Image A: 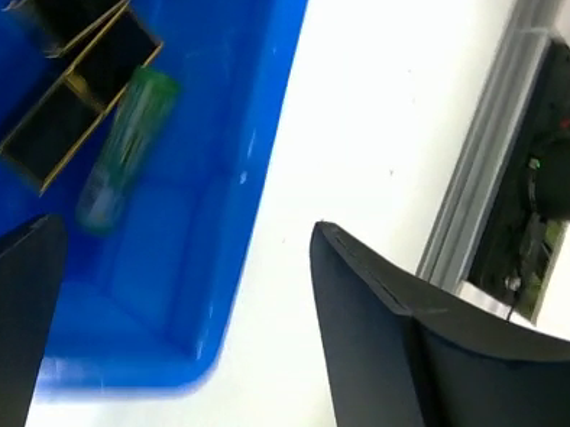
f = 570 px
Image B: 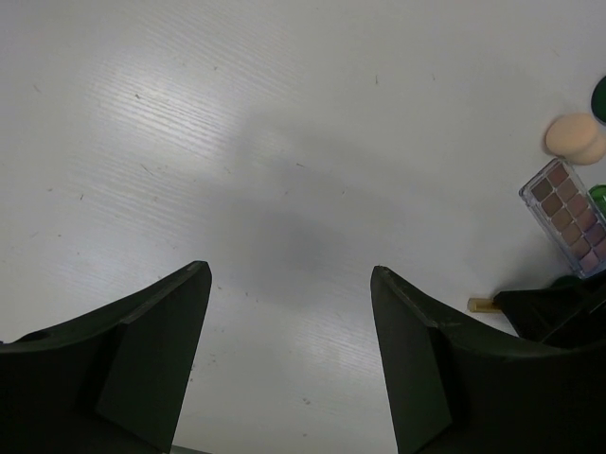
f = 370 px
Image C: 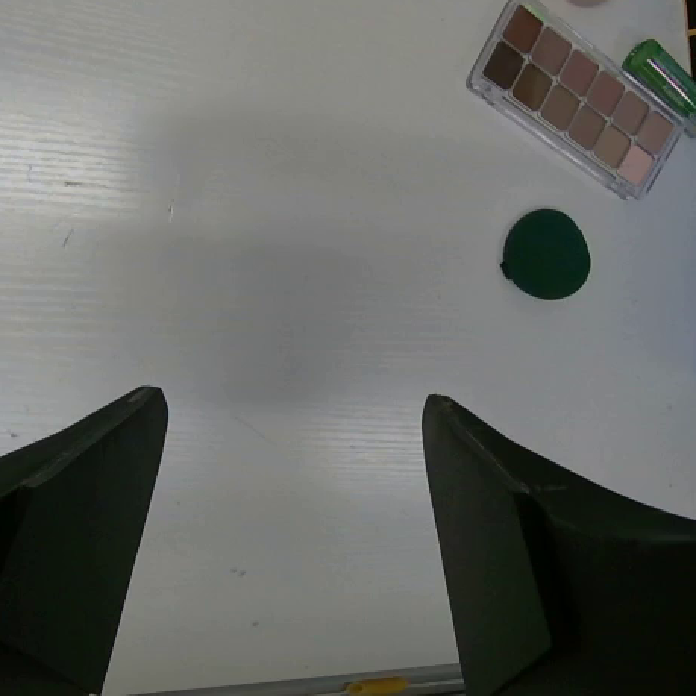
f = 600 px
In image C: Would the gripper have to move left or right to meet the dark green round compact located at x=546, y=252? Right
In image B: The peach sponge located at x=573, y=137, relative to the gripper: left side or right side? Right
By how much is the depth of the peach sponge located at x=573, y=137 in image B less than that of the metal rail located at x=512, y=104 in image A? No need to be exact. 81 mm
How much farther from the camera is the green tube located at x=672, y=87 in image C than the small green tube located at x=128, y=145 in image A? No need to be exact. 112 mm
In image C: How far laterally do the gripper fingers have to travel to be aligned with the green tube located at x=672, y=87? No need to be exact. Right: 203 mm
